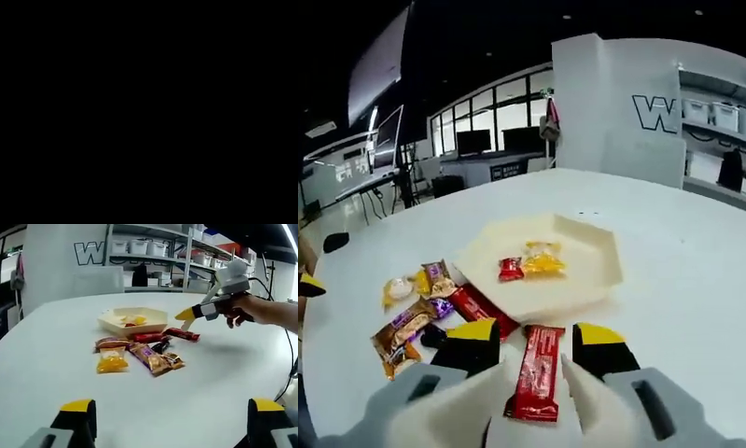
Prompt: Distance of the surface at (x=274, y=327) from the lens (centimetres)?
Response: approximately 51.3 cm

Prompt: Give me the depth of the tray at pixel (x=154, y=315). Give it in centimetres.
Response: approximately 48.3 cm

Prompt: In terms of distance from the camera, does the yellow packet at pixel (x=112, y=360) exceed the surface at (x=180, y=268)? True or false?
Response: false

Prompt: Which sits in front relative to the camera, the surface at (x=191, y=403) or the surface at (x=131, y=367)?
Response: the surface at (x=191, y=403)

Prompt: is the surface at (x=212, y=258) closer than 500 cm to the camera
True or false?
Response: true

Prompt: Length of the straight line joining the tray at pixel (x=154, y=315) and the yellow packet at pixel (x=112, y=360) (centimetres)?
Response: approximately 28.5 cm

